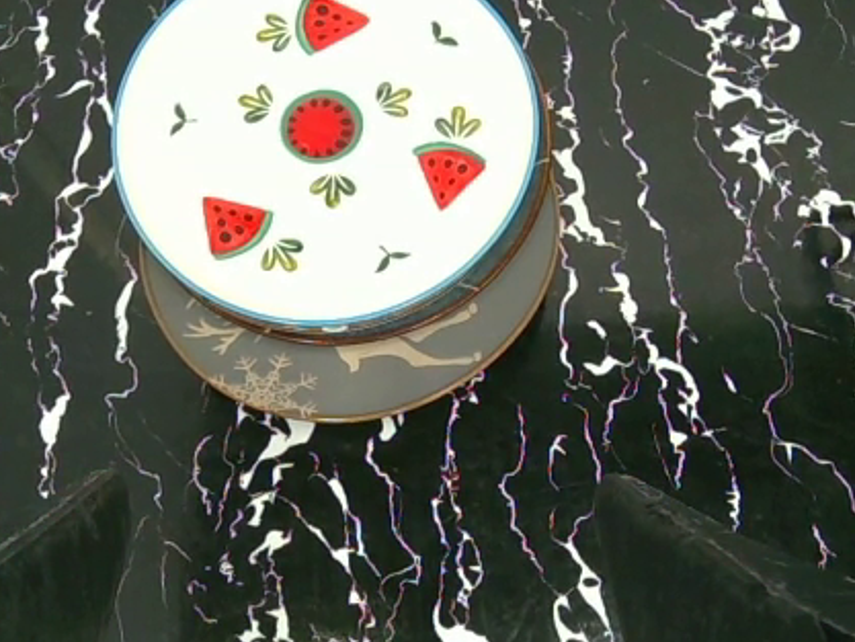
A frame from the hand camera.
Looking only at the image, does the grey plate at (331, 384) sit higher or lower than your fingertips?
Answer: higher
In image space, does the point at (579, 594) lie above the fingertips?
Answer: no
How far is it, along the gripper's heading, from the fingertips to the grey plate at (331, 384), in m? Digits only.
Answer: 0.170
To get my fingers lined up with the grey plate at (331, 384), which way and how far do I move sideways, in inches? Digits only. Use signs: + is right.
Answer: -0.9
